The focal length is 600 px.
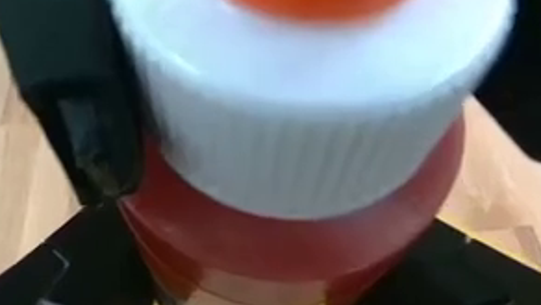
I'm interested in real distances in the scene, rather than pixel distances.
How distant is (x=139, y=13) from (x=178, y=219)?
0.97 inches

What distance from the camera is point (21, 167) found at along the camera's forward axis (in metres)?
0.48

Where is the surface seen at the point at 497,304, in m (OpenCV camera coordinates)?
(0.023, 0.015, 0.067)

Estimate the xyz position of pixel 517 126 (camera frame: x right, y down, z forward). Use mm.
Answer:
(17, -2, 45)

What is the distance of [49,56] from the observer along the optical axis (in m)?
0.03

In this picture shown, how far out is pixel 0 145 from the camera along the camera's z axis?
19.55 inches

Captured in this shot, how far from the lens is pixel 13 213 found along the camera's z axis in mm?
456

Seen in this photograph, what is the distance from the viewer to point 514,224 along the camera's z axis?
16.39 inches

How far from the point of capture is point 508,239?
1.347 ft

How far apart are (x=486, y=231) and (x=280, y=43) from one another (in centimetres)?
40.6

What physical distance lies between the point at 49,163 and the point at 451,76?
0.48 metres

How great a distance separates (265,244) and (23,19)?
3.0 centimetres

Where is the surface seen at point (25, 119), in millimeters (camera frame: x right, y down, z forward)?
(-217, -29, 512)

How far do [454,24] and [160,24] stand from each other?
0.02 meters

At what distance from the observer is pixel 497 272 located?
0.243 ft

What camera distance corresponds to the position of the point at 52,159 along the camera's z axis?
48.3 cm

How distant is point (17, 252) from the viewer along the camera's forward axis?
1.430 ft
